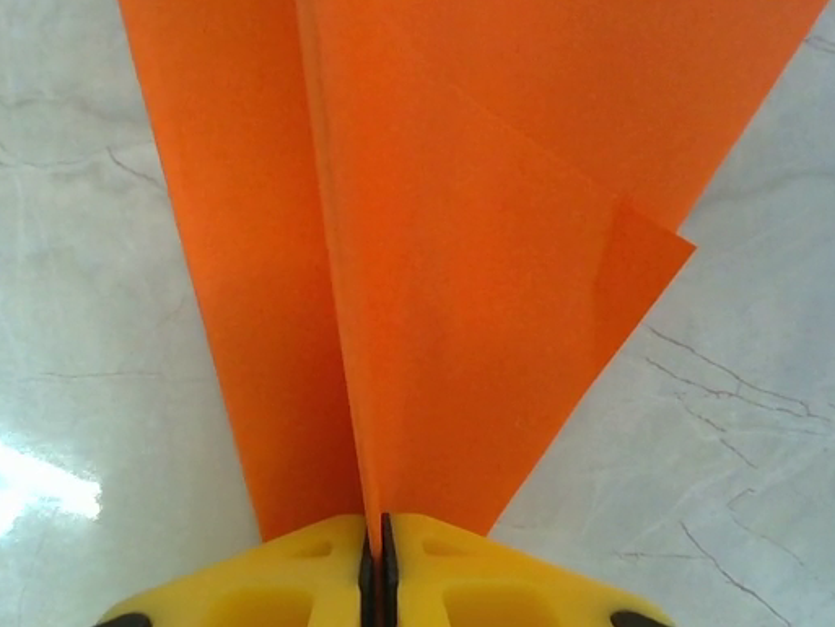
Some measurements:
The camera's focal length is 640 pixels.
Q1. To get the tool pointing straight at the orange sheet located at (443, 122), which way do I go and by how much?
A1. Right: 0.9cm and up: 5.6cm.

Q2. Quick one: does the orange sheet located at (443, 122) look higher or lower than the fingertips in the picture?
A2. Higher.

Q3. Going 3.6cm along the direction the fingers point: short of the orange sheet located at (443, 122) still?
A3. No.

